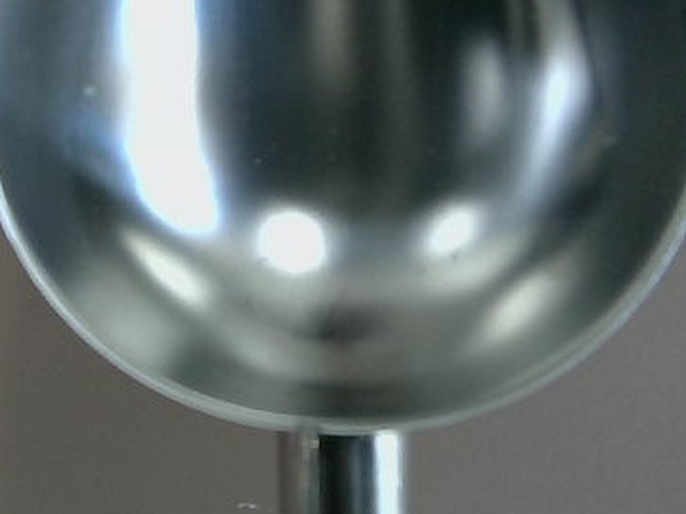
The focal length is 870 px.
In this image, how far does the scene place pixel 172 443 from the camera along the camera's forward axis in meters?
0.246

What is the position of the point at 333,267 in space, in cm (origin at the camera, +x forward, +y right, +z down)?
(12.9, -0.1, 0.2)

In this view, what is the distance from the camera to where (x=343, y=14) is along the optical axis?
0.430 ft

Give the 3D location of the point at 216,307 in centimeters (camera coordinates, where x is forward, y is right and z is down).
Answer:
(12.6, -1.8, 0.7)

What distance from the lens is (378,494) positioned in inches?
4.18

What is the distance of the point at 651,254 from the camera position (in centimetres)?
14.4

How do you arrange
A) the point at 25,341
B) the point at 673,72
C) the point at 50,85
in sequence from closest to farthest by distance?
the point at 50,85 → the point at 673,72 → the point at 25,341

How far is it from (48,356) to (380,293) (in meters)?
0.146

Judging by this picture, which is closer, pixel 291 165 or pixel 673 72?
pixel 291 165

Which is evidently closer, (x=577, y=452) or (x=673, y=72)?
(x=673, y=72)

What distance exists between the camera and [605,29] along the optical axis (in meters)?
0.138

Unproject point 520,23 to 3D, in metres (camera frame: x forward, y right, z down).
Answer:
(0.135, 0.027, -0.035)

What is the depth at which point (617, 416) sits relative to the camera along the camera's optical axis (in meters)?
0.251

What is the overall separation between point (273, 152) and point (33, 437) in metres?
0.154

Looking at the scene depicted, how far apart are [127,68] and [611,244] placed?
3.09 inches

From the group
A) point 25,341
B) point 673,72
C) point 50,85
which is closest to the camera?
point 50,85

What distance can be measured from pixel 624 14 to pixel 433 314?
0.056 meters

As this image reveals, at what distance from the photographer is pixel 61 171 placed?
0.125 metres

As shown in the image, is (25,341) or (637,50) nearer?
(637,50)

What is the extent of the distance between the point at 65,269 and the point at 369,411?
47 millimetres

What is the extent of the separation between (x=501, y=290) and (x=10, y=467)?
0.565 ft

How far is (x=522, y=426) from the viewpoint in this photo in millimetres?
250

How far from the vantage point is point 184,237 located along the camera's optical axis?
12.7 centimetres
